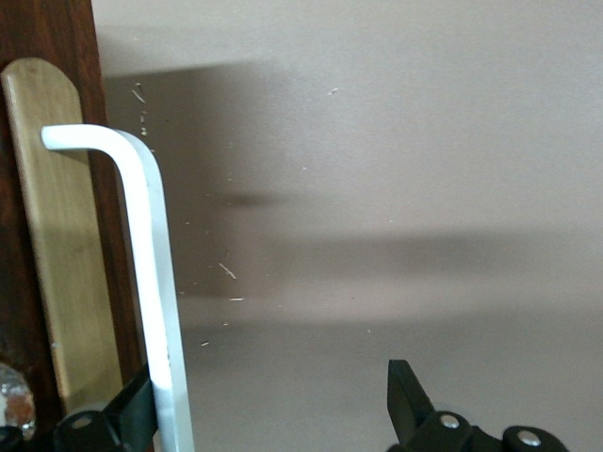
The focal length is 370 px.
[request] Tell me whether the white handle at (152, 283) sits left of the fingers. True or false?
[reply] True
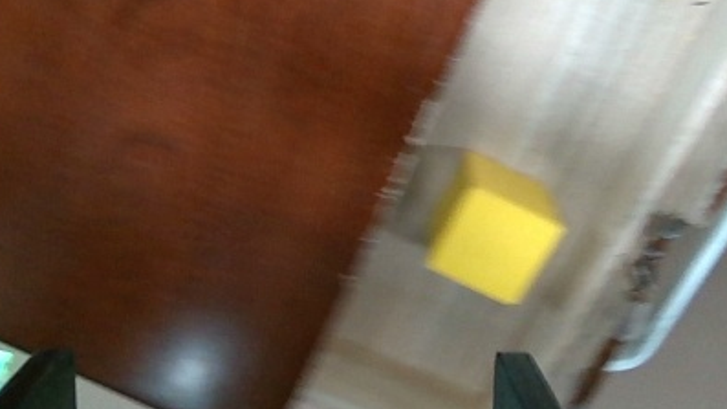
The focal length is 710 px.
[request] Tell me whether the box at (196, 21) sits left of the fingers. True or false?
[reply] True
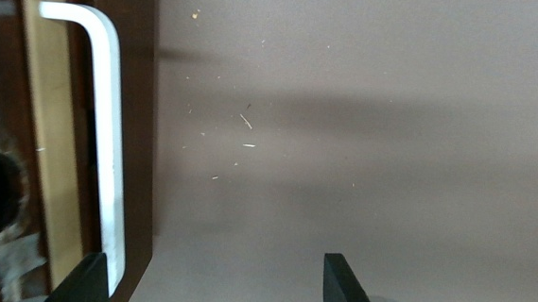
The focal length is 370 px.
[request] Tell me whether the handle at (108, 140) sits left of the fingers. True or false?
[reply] True
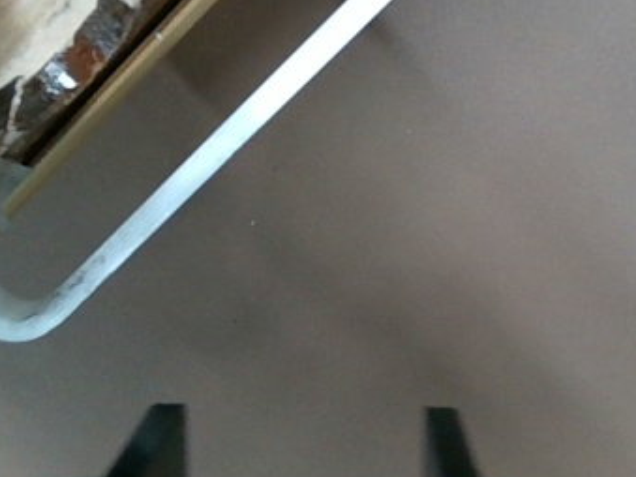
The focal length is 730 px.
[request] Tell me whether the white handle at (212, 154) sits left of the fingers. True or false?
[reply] True
